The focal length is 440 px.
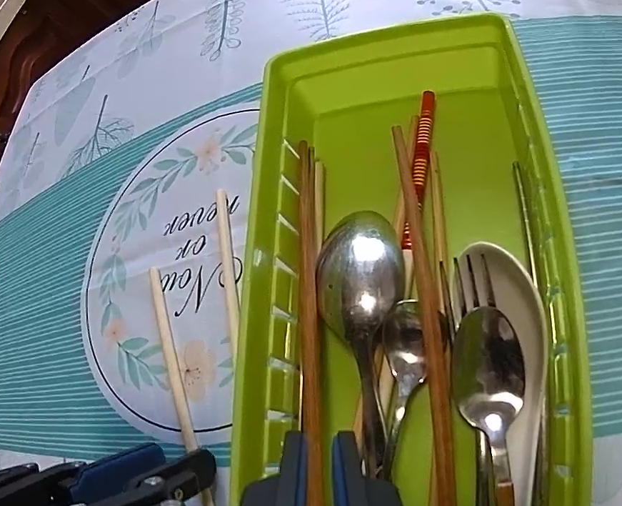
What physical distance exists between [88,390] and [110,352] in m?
0.031

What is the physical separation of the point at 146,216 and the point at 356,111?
5.85 inches

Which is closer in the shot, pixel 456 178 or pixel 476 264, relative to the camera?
pixel 476 264

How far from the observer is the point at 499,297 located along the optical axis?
5.81 inches

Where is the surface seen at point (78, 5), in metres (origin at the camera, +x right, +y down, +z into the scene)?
(-0.483, -0.551, 0.727)

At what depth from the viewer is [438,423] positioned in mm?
143

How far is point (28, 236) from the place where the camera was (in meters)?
0.342

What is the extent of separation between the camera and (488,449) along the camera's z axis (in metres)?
0.137

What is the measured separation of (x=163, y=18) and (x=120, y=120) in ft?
0.463

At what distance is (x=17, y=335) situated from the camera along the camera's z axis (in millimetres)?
300

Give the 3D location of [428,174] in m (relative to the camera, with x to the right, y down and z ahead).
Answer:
(0.054, -0.038, 0.198)

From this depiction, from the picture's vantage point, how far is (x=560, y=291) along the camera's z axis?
13.0 cm

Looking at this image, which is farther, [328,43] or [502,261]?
[328,43]

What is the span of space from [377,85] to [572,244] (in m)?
0.136

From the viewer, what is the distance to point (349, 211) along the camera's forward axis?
0.686 ft

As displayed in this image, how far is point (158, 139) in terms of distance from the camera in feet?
0.990

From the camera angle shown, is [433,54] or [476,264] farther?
[433,54]

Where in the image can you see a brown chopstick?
(310, 304)
